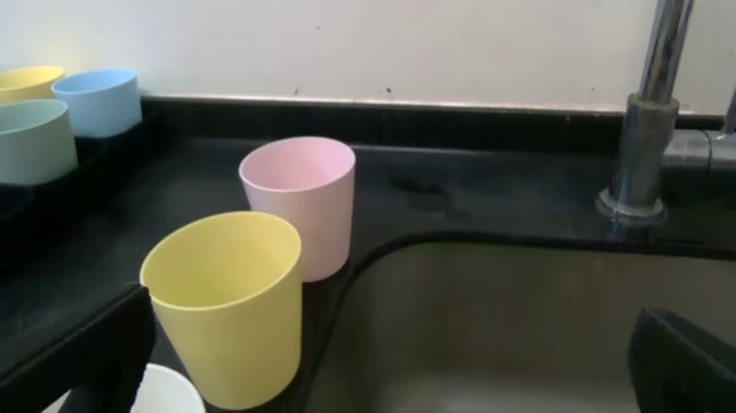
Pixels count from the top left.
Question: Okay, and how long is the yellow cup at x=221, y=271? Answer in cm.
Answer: 9.8

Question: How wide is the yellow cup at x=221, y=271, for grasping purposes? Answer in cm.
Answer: 6.7

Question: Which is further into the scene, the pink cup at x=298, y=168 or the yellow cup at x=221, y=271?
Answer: pink cup

